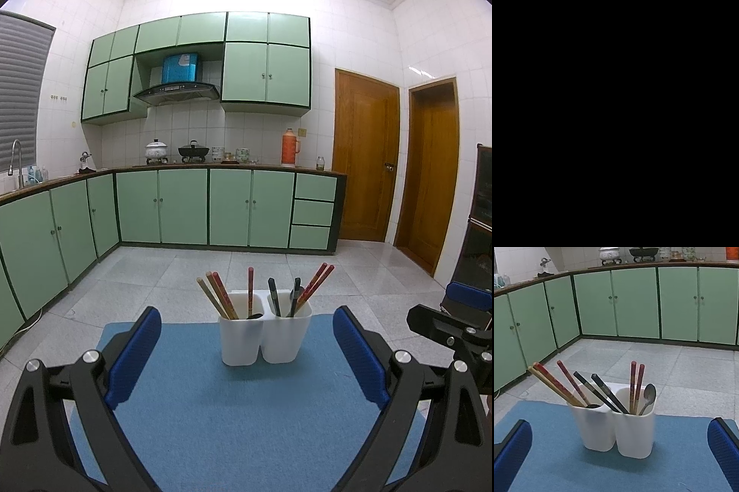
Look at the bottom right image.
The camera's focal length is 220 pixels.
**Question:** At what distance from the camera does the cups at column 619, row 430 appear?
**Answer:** 14.0 in.

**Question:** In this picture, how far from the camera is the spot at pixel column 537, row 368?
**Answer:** 12.2 in.

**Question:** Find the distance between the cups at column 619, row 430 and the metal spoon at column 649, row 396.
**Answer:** 2.9 in.

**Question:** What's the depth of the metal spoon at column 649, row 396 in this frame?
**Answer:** 14.1 in.

